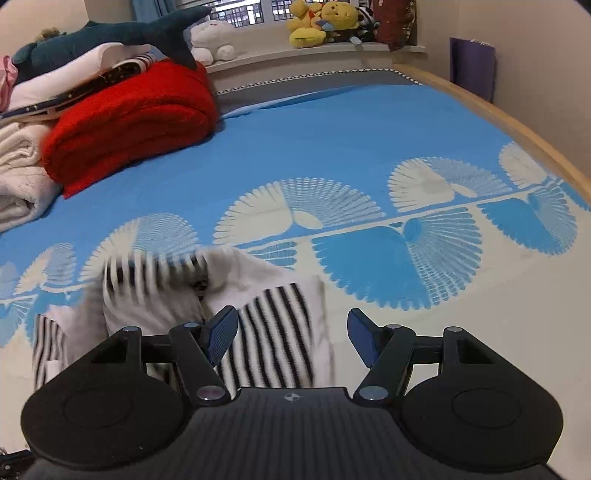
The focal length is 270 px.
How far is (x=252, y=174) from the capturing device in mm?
546

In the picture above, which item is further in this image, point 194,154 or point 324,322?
point 194,154

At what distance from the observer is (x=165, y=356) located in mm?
81

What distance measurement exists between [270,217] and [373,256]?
180 millimetres

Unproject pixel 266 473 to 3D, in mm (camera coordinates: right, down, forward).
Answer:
(-5, 38, 35)

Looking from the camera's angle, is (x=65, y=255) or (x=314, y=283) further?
(x=65, y=255)

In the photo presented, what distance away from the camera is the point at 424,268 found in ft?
1.10

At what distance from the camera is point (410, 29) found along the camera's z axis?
87.7cm

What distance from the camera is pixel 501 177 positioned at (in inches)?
17.31

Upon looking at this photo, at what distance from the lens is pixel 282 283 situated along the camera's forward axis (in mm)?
335

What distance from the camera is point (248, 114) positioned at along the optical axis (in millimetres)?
795

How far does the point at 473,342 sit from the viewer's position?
72mm

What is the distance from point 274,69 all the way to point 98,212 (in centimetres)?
90.0

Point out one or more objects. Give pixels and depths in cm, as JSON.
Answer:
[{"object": "bedspread", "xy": [369, 147], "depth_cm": 55.7}]

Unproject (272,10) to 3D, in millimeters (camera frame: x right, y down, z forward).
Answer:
(-145, -1635, 1373)

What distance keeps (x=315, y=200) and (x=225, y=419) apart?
0.43 m

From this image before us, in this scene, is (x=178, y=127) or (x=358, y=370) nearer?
(x=358, y=370)

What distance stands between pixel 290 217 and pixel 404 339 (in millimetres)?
368
